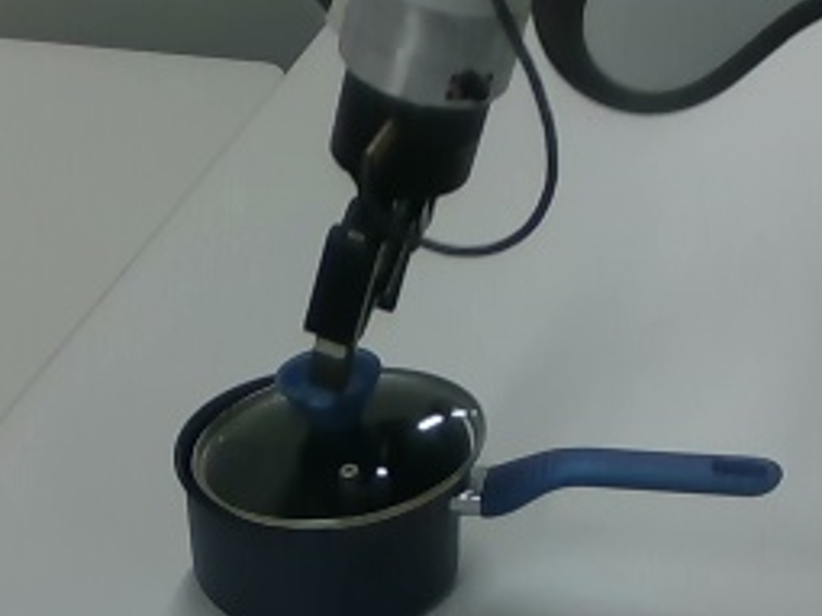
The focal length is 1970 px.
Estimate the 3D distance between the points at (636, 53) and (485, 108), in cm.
16.2
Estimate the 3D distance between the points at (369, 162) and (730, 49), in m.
0.21
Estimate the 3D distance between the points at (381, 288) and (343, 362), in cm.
4.7
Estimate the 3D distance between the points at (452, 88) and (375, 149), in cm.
5.3
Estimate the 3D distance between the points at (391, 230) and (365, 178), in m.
0.03
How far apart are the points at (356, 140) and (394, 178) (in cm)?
2.7
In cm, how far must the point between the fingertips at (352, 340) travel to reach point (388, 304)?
4.4
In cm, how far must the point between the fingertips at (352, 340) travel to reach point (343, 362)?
5.3
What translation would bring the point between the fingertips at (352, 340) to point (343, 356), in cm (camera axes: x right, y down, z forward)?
-0.8, 1.3, -5.7
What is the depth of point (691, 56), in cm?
81.0
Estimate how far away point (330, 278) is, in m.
0.97
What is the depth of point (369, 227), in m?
0.97
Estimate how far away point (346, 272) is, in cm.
97.2
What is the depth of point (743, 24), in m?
0.80
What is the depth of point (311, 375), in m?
1.03
